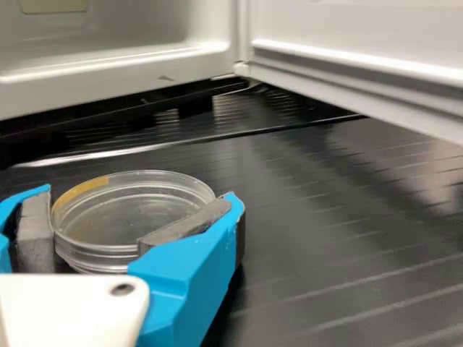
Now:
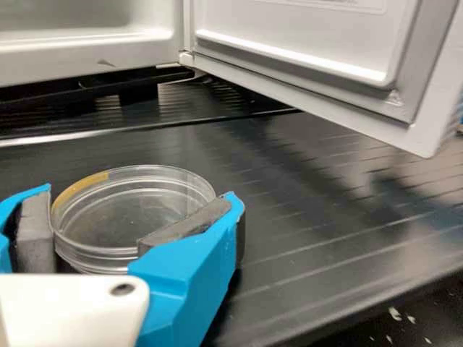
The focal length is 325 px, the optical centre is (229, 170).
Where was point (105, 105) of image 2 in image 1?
[164, 119]
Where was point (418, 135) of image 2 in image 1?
out of view
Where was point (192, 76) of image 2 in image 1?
[247, 86]
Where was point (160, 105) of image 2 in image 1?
[216, 116]
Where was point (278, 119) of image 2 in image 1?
[340, 127]
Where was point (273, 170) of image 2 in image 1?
[338, 182]
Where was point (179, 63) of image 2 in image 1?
[234, 74]
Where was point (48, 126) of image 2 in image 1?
[113, 141]
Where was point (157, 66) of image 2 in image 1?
[213, 79]
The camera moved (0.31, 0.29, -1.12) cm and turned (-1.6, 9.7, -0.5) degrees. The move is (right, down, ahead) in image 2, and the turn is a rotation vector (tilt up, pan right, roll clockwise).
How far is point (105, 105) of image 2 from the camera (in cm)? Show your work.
Match in image 1: (164, 119)
Lens distortion: small
Without the rotation = (164, 119) rotated by (1.6, -9.7, 0.5) degrees = (104, 106)
Shift in x = 104 − 105 = -1 px, too small to triangulate
Estimated depth ≈ 38.0 cm
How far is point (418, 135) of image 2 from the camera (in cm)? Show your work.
Match in image 1: out of view, so can't triangulate
Estimated depth ≈ 20.9 cm
